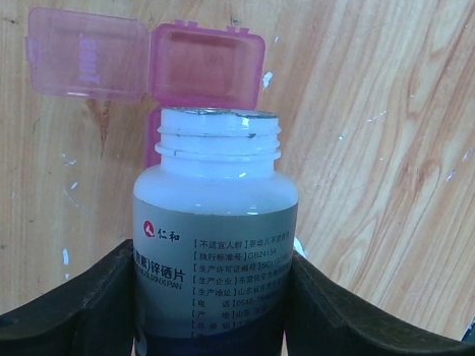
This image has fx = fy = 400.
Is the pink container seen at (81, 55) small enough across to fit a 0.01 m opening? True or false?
False.

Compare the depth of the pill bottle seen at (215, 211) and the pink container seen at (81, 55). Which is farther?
The pink container.

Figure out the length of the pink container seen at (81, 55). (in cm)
8.5 cm.

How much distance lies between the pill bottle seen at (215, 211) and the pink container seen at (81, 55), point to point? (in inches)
3.1 in.

